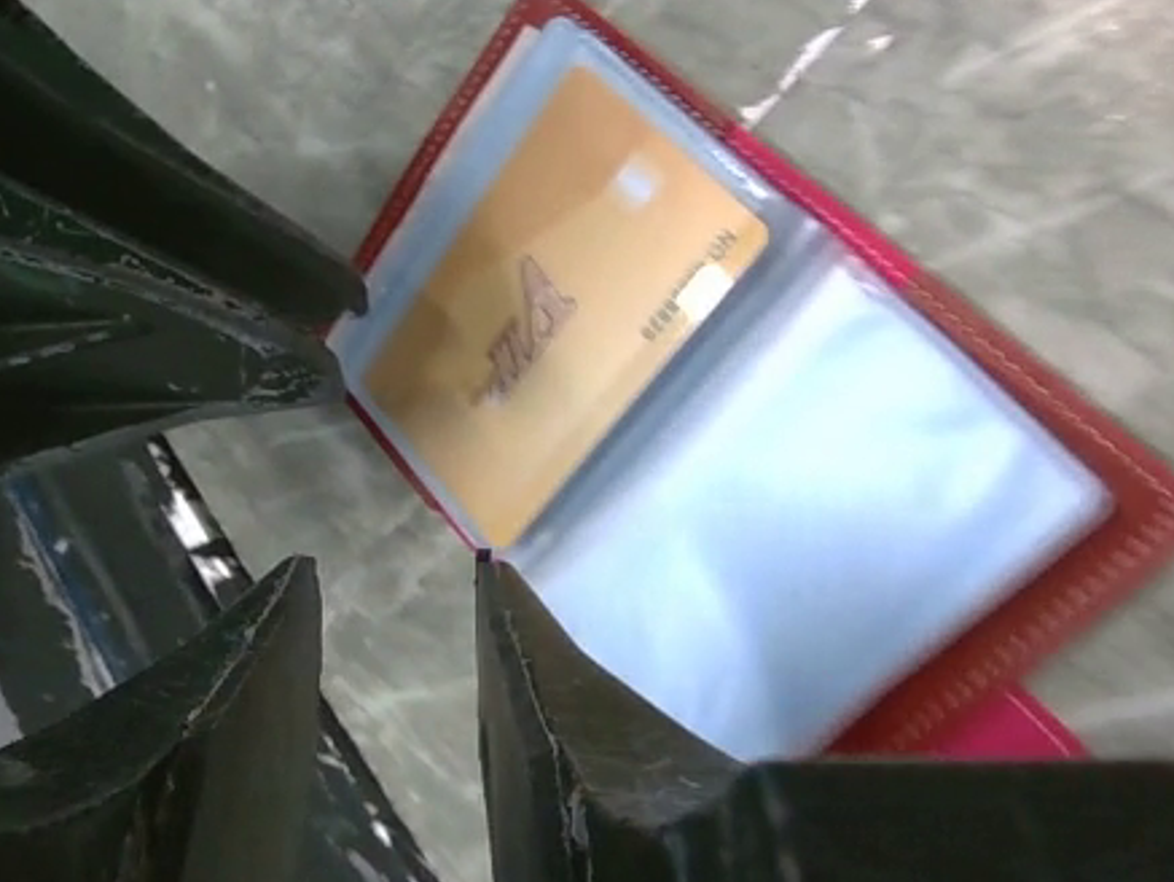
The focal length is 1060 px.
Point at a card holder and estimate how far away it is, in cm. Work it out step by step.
Position in the image: (769, 560)
Edge pixels: (403, 180), (1023, 674)
Size in pixels = sqrt((1023 - 403)^2 + (674 - 180)^2) = 793 px
True size: about 16.0 cm
Depth = focal length * true size / size in pixels = 1060 * 16.0 / 793 = 21.4 cm
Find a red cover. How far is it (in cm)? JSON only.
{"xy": [1151, 525], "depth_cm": 16.4}
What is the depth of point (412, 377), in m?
0.236
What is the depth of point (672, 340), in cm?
19.7
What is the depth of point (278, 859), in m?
0.109
